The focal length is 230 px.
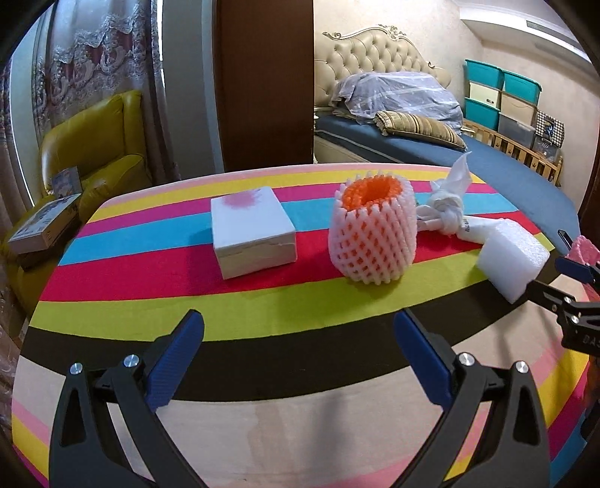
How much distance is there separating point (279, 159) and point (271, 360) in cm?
61.0

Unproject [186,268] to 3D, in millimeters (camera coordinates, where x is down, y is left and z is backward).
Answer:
(21, 108, -202)

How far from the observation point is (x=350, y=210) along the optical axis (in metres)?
0.15

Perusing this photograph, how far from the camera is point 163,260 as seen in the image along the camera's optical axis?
0.21 meters

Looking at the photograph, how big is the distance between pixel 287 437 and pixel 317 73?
1989 millimetres

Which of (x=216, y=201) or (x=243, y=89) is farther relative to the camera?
(x=243, y=89)

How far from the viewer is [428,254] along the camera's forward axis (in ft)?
0.69

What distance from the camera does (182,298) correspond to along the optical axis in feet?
0.58

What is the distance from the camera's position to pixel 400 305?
16.8 centimetres

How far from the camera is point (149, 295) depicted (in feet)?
0.57

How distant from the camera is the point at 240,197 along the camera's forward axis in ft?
0.75

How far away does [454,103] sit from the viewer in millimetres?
1427

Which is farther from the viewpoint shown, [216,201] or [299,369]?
[216,201]

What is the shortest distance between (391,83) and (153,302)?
184.5cm

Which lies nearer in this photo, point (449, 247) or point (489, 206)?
point (449, 247)

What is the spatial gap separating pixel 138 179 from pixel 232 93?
0.74 meters

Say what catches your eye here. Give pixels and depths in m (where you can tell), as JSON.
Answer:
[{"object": "white box", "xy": [251, 237], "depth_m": 0.178}, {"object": "yellow armchair", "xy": [94, 150]}, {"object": "white foam block", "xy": [512, 259]}, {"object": "striped table", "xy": [263, 312], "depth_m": 0.168}, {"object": "dark wooden door", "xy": [263, 83], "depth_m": 0.494}, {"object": "pink foam fruit net", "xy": [373, 233]}]

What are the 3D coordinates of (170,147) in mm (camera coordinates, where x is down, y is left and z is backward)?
(-638, 833, -1227)
